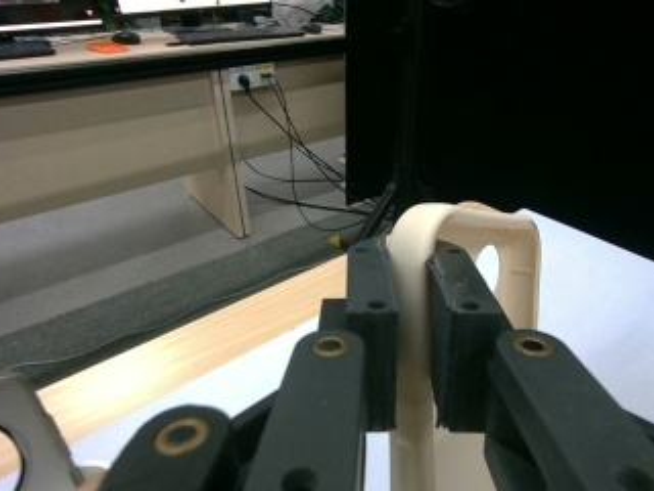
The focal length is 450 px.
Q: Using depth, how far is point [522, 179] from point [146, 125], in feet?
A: Best guess: 3.9 feet.
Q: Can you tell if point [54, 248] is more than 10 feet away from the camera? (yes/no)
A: no
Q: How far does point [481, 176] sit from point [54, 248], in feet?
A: Somewhere around 5.6 feet.
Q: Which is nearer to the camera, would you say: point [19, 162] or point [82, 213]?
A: Point [19, 162] is closest.
